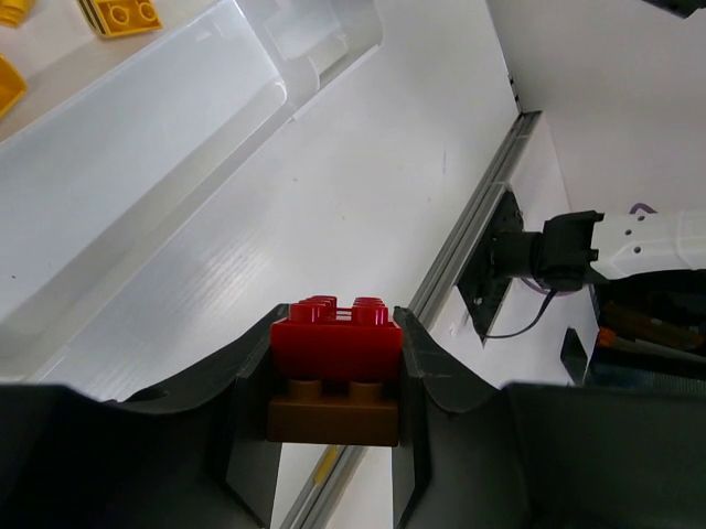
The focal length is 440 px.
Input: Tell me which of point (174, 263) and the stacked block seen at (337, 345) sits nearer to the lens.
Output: The stacked block seen at (337, 345).
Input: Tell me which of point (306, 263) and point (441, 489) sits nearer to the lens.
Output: Point (441, 489).
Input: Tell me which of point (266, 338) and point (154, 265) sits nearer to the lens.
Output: Point (266, 338).
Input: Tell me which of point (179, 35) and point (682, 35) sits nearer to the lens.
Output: Point (179, 35).
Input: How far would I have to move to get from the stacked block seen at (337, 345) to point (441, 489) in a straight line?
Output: 0.050 m.
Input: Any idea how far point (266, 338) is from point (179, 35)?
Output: 0.246 m.
